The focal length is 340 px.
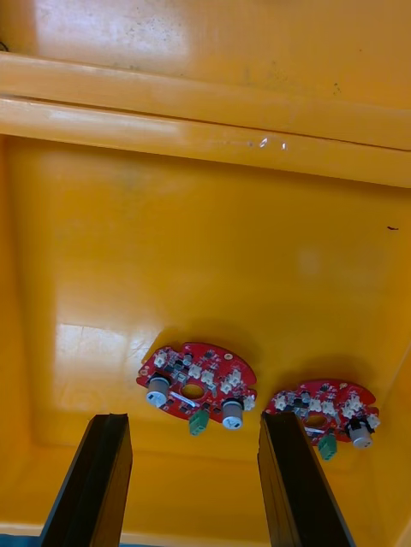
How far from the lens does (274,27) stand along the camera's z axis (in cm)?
18.2

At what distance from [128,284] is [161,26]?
0.525 ft

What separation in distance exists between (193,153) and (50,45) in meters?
0.116

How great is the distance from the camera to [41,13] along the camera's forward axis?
18.0 cm

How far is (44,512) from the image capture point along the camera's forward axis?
0.261 m

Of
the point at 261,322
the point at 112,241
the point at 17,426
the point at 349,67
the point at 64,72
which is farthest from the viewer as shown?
the point at 17,426

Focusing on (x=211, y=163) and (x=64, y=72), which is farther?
(x=211, y=163)

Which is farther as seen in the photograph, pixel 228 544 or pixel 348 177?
pixel 228 544

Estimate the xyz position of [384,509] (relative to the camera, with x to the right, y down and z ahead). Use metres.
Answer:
(0.158, 0.206, 0.280)

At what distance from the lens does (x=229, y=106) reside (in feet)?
0.454

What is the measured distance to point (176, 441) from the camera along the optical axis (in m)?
0.306

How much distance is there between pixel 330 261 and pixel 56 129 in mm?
187

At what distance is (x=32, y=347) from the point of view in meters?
0.267

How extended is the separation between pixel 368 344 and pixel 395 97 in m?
0.176

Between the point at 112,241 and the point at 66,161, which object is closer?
the point at 66,161

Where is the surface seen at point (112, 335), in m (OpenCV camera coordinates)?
(-0.066, 0.055, 0.262)

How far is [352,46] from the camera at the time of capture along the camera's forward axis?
18.5 cm

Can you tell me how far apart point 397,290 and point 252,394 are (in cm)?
13.5

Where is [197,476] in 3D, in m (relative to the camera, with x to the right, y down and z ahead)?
(0.000, 0.192, 0.302)

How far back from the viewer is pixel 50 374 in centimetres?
27.8

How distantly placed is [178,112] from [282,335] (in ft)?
0.603

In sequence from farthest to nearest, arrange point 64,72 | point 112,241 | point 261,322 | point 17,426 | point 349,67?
point 17,426, point 261,322, point 112,241, point 349,67, point 64,72

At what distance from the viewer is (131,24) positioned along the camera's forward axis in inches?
7.16
